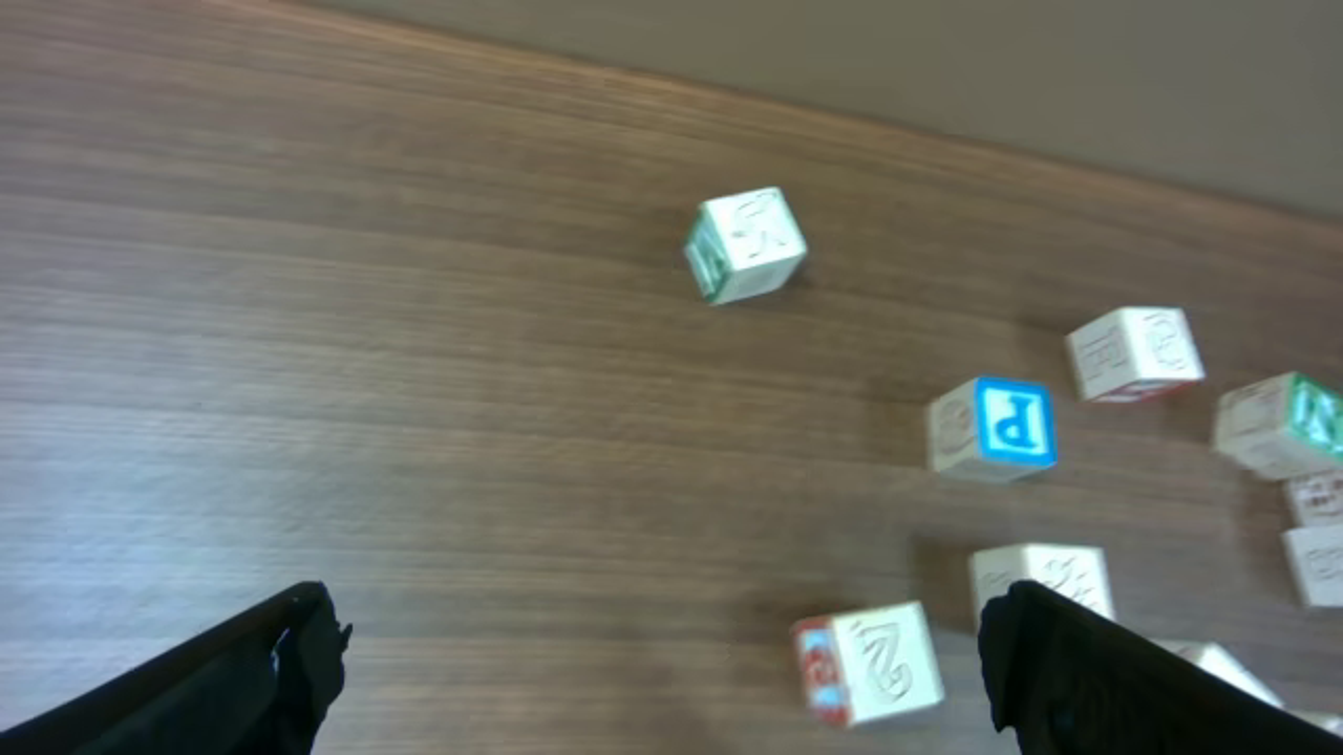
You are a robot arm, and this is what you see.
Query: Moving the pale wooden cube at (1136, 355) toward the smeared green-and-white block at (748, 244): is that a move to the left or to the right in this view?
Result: Left.
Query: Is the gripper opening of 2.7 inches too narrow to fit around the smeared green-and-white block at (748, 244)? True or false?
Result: False.
